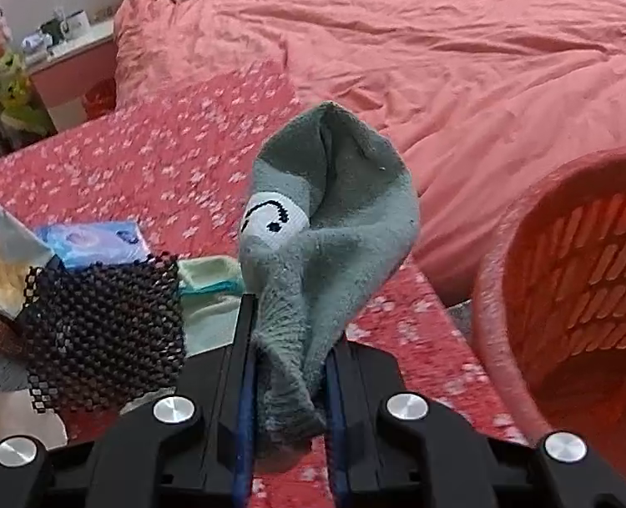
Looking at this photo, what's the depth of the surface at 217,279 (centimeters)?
29.4 cm
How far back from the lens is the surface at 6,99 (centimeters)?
193.3 cm
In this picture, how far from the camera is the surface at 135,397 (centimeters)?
23.5 cm
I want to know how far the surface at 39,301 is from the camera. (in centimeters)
24.5 cm
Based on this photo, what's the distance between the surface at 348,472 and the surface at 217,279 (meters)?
0.233 m
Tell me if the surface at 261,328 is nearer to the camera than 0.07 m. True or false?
False
